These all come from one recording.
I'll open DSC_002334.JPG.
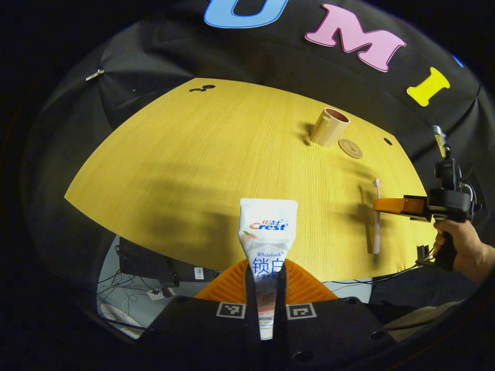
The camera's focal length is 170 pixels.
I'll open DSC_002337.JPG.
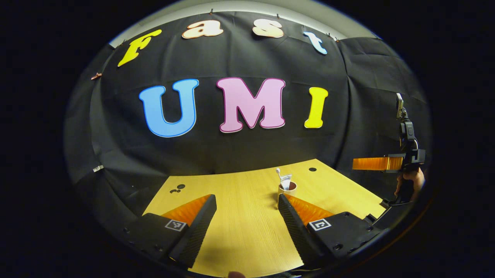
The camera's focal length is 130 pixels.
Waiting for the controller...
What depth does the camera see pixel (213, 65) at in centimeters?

45.8 centimetres

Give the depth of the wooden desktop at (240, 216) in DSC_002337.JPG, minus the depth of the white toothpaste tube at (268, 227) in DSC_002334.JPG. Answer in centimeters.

27.4 centimetres

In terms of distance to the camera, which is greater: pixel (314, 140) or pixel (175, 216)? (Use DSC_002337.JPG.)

pixel (314, 140)

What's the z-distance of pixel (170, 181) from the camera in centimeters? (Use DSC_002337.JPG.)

61.6 centimetres

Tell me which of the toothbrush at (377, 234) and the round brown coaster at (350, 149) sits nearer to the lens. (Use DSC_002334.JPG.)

the toothbrush

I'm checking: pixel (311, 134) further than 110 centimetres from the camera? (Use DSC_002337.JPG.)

no

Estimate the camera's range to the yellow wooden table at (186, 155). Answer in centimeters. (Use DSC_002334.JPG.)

33.1 centimetres

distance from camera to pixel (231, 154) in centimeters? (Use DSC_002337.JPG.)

68.2 centimetres

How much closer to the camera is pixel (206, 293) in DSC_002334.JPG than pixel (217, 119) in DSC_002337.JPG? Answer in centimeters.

50.0 centimetres

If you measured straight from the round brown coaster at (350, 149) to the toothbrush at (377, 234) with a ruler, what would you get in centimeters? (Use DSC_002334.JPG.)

31.2 centimetres

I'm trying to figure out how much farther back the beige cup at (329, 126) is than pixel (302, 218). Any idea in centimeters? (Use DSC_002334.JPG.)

7.6 centimetres

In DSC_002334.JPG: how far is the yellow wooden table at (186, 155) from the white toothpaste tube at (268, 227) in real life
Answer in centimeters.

27.7 centimetres

